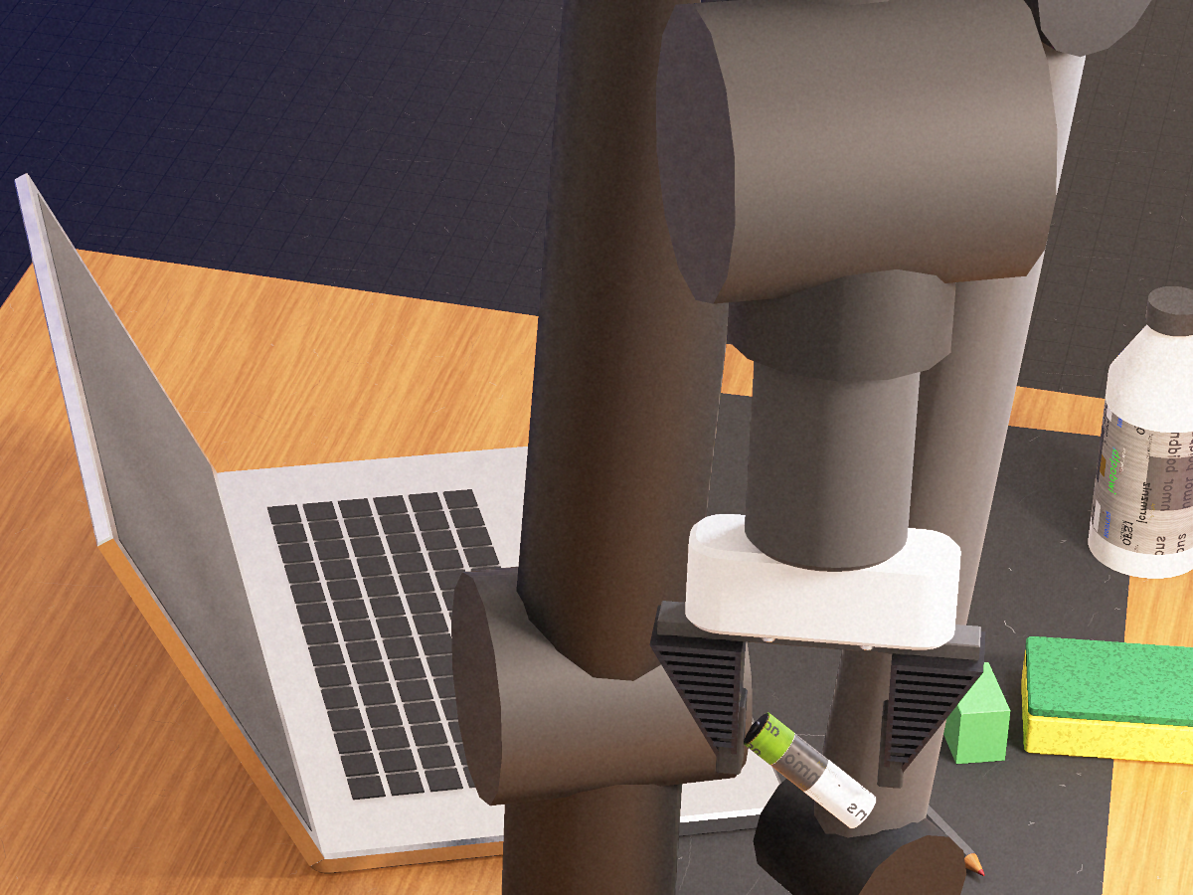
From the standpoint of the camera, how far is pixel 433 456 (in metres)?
2.291

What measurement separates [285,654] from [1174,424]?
47.5 centimetres

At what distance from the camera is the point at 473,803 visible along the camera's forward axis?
2.025 m

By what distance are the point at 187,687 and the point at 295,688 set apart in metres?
0.059

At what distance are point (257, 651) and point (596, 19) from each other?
0.619 metres

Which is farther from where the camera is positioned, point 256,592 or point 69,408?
point 256,592

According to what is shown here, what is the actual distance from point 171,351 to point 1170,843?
0.678 m

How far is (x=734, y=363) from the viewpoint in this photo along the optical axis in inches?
95.01

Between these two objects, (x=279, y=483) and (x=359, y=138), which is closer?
(x=279, y=483)

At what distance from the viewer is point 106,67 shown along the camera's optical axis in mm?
4461

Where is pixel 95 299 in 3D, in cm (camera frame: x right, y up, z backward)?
(-25.6, 7.6, -215.8)

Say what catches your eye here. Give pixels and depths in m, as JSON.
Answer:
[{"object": "block", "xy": [979, 723], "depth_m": 2.077}]

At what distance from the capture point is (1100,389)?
3.973 meters

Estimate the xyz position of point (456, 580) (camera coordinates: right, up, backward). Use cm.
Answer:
(-7.2, -6.9, -218.7)

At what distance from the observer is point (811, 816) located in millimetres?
1844

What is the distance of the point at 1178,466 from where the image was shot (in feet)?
7.226

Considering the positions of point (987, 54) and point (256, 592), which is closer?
point (987, 54)

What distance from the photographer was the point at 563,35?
1589 mm
